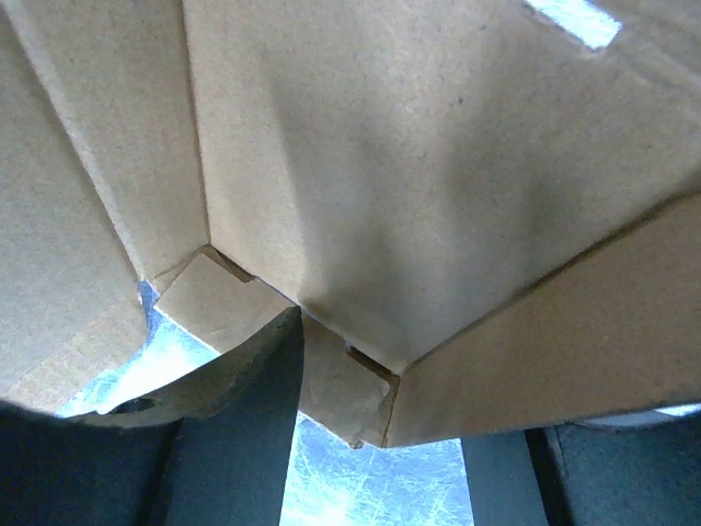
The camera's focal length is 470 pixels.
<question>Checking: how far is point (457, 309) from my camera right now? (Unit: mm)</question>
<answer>105 millimeters.</answer>
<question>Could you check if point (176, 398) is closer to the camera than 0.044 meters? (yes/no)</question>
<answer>No.</answer>
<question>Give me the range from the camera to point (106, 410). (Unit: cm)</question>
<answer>16.5 centimeters.</answer>
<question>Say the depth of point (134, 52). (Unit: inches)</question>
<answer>3.1 inches.</answer>
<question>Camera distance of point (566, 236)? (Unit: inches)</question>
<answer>2.7 inches.</answer>
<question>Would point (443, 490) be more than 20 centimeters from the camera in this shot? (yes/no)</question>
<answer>No.</answer>
